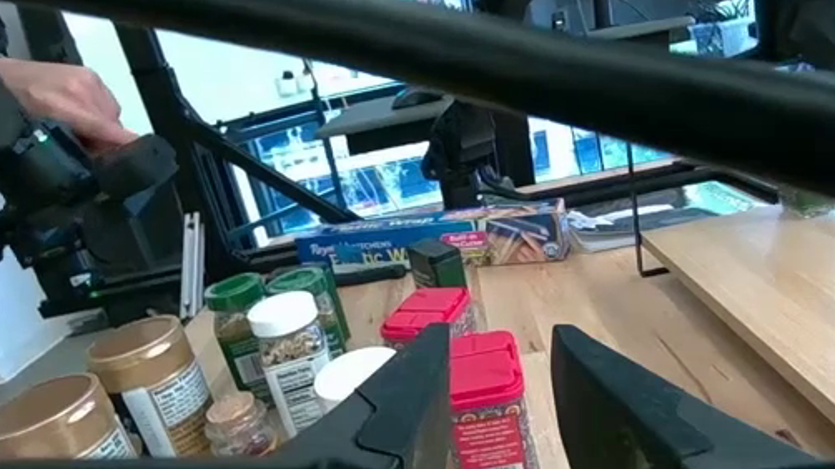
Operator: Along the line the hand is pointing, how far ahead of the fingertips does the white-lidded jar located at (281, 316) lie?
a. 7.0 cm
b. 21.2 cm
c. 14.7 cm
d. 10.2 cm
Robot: b
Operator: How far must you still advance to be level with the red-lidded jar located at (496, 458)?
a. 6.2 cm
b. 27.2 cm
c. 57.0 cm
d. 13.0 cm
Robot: d
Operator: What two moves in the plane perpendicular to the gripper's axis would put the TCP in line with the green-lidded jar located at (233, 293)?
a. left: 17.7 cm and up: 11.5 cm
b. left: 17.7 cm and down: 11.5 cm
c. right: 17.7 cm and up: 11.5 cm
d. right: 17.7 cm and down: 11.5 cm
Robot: b
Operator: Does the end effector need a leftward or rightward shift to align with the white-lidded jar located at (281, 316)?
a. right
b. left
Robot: b
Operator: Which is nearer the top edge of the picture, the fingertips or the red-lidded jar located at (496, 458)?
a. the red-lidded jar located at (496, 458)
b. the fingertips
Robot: b
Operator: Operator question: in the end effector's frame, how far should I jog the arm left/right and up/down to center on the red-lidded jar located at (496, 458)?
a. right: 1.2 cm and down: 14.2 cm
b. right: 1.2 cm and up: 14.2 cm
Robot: a
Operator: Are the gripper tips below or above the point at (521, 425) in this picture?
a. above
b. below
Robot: a
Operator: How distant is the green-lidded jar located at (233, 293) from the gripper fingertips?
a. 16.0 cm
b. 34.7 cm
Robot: b
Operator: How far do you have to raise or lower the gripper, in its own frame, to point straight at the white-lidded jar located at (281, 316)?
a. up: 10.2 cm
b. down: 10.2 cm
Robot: b
